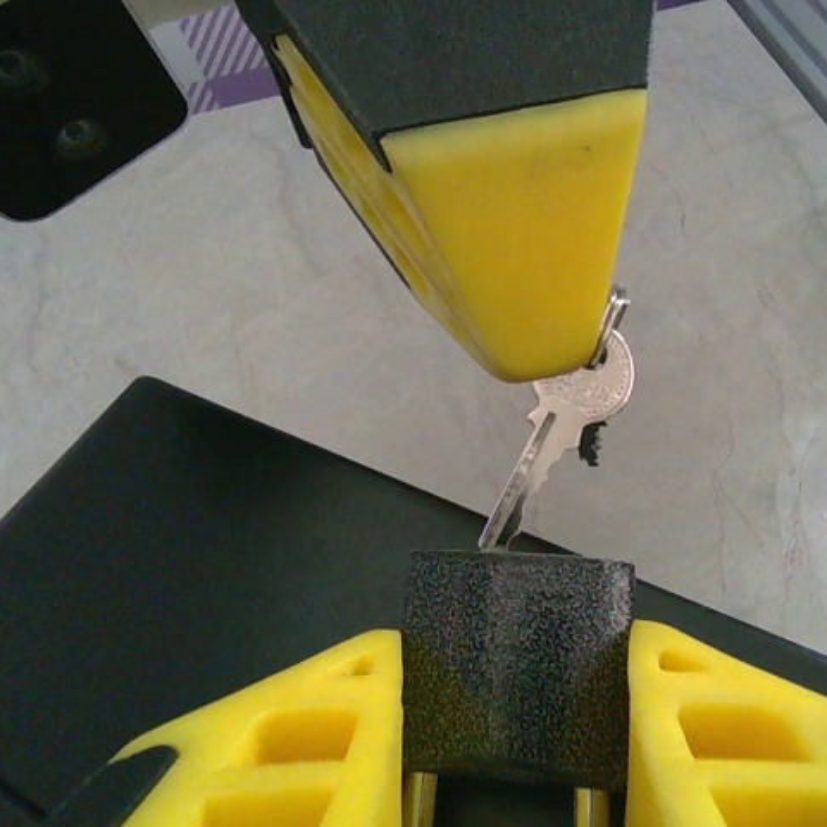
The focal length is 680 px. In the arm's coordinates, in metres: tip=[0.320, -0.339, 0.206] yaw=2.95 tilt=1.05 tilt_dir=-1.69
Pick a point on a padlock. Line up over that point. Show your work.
Padlock: at (517, 664)
Spot straight below the gripper: (516, 671)
Offset right in the picture ≈ 0.002 m
Offset up in the picture ≈ -0.002 m
Picture right, in the arm's axes = (cos(yaw), sin(yaw)) = (cos(2.95), sin(2.95)) = (-0.982, 0.190)
Picture up, in the arm's axes = (-sin(yaw), cos(yaw)) = (-0.190, -0.982)
Move = offset right × picture right + offset up × picture up = 0.002 × (-0.982, 0.190) + (-0.002) × (-0.190, -0.982) = (-0.002, 0.002) m
Target = tip + move = (0.320, -0.339) + (-0.002, 0.002) = (0.318, -0.337) m
Length of the move = √((-0.002)² + 0.002²) = 0.003 m
Lined up to begin with (within 0.02 m)? 0.003 < 0.02, so yes
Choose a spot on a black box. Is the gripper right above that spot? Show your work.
Black box: at (176, 550)
Spot straight below the gripper: (516, 671)
Offset right in the picture ≈ -0.063 m
Offset up in the picture ≈ 0.025 m
Picture right, in the arm's axes = (cos(yaw), sin(yaw)) = (cos(2.95), sin(2.95)) = (-0.982, 0.190)
Picture up, in the arm's axes = (-sin(yaw), cos(yaw)) = (-0.190, -0.982)
Move = offset right × picture right + offset up × picture up = -0.063 × (-0.982, 0.190) + 0.025 × (-0.190, -0.982) = (0.057, -0.037) m
Target = tip + move = (0.320, -0.339) + (0.057, -0.037) = (0.377, -0.376) m
Length of the move = √(0.057² + (-0.037)²) = 0.068 m
Lined up (within 0.02 m)? 0.068 ≥ 0.02, so no
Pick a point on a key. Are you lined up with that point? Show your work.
Key: at (553, 440)
Spot straight below the gripper: (516, 671)
Offset right in the picture ≈ 0.007 m
Offset up in the picture ≈ 0.030 m
Picture right, in the arm's axes = (cos(yaw), sin(yaw)) = (cos(2.95), sin(2.95)) = (-0.982, 0.190)
Picture up, in the arm's axes = (-sin(yaw), cos(yaw)) = (-0.190, -0.982)
Move = offset right × picture right + offset up × picture up = 0.007 × (-0.982, 0.190) + 0.030 × (-0.190, -0.982) = (-0.013, -0.028) m
Target = tip + move = (0.320, -0.339) + (-0.013, -0.028) = (0.307, -0.367) m
Length of the move = √((-0.013)² + (-0.028)²) = 0.031 m
Lined up (within 0.02 m)? 0.031 ≥ 0.02, so no
